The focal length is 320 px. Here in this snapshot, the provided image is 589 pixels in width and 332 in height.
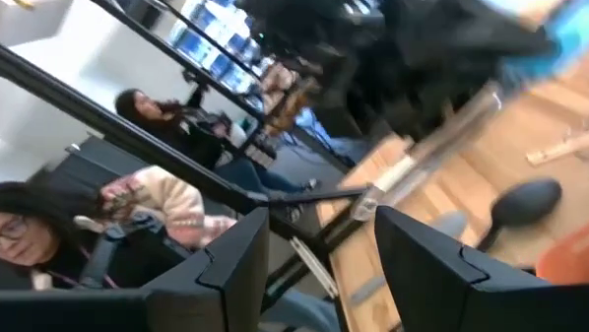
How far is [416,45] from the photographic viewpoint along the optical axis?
0.197 metres

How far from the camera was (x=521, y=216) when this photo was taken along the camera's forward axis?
0.454 m

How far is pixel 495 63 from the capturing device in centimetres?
17.9

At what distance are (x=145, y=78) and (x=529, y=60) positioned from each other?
403.2 cm

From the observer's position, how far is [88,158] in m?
2.948

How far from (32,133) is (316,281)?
3.418m

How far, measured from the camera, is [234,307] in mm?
65

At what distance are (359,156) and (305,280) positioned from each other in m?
1.294

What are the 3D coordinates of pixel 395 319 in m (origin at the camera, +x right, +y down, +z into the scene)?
(0.176, 0.267, 0.550)

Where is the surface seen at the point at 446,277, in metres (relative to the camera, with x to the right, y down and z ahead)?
(0.032, 0.023, 0.066)

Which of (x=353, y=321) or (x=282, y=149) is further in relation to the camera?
(x=282, y=149)

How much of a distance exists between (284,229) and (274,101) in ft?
4.193

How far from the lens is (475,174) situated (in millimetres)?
582

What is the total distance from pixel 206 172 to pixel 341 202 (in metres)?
0.371

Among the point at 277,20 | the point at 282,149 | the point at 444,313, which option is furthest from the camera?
the point at 282,149

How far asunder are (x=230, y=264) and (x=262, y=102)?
6.626ft

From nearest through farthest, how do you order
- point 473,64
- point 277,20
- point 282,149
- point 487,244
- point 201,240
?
point 473,64 < point 277,20 < point 487,244 < point 201,240 < point 282,149

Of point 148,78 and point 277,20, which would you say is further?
point 148,78

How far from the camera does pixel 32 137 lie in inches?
118.78

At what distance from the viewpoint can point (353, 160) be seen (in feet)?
6.367

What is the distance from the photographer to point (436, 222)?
592 millimetres

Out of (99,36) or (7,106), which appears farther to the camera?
(99,36)

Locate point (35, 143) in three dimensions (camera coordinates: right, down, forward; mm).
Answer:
(-2457, -214, 3038)
